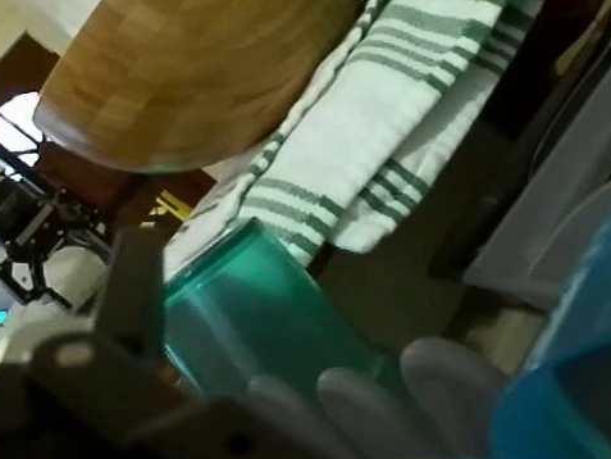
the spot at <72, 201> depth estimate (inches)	48.3
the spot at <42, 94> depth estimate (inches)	22.8
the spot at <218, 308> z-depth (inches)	15.5
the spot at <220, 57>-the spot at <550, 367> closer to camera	spot at <550, 367>
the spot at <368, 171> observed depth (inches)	19.2
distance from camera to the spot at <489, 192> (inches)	24.3
